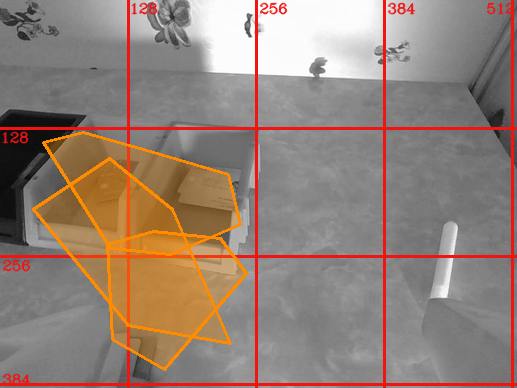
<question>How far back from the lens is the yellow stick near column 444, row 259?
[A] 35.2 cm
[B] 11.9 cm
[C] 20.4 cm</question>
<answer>A</answer>
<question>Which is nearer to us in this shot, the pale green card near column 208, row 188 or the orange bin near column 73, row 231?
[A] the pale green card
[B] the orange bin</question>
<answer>B</answer>
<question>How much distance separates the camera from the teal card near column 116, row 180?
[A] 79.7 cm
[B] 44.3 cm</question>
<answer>B</answer>
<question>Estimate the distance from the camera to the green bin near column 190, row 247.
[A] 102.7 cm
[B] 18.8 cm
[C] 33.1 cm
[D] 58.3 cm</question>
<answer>C</answer>
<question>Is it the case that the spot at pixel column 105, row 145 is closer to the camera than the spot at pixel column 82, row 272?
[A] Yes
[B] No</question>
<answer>B</answer>
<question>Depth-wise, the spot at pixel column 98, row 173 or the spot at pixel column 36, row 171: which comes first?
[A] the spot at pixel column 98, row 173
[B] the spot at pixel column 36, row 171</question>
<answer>B</answer>
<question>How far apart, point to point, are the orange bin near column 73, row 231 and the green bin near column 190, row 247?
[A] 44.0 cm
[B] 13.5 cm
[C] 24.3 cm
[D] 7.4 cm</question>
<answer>B</answer>
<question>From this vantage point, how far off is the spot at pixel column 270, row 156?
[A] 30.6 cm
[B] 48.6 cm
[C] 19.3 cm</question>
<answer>B</answer>
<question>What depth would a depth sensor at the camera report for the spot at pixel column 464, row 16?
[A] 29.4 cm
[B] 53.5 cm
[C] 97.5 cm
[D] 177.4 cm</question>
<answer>B</answer>
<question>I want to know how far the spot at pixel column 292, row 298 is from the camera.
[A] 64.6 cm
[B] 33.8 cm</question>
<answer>B</answer>
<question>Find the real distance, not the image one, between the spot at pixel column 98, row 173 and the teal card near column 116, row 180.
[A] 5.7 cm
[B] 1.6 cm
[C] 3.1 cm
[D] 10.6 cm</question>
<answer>C</answer>
